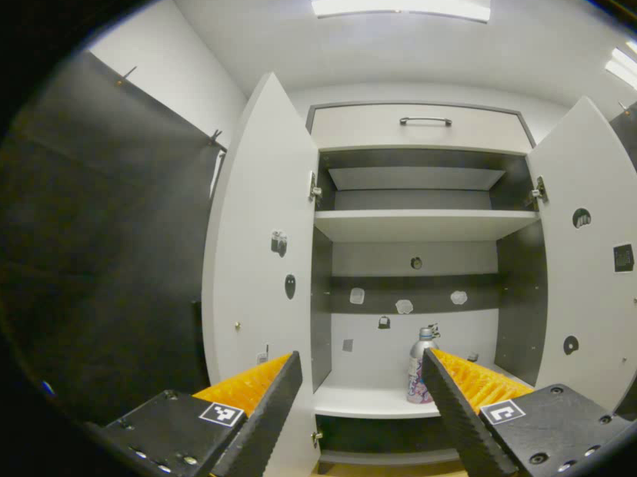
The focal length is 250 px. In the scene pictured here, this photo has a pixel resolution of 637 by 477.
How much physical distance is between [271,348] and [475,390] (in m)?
0.23

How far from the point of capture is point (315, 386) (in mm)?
451

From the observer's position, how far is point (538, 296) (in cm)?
33.7

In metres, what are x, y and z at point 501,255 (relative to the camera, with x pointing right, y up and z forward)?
(0.490, -0.050, 0.530)

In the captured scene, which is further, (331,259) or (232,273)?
(331,259)

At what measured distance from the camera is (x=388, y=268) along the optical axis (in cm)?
63.4

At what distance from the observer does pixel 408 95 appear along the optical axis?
1.57m

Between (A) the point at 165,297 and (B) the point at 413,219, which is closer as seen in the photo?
(B) the point at 413,219

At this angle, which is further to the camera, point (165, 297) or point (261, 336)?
point (165, 297)

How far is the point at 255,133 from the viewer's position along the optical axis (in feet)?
0.80

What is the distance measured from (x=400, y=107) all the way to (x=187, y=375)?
1230 mm

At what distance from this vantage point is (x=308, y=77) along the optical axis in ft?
5.53

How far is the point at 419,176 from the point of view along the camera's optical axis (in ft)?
1.84

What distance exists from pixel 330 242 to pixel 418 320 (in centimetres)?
34.0

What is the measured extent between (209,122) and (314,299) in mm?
1657

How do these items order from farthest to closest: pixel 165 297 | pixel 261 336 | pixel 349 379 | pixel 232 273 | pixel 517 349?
pixel 165 297
pixel 349 379
pixel 517 349
pixel 261 336
pixel 232 273

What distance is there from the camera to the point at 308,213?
1.399ft

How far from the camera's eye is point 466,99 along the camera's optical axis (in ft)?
4.72

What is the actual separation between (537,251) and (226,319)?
1.808 ft

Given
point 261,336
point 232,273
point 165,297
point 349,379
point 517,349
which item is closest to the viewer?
point 232,273

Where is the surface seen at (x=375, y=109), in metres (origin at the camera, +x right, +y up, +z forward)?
(0.116, 0.344, 0.490)

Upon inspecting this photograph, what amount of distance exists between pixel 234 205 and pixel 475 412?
9.34 inches

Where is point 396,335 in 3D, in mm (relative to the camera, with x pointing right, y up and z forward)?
(201, -297, 588)
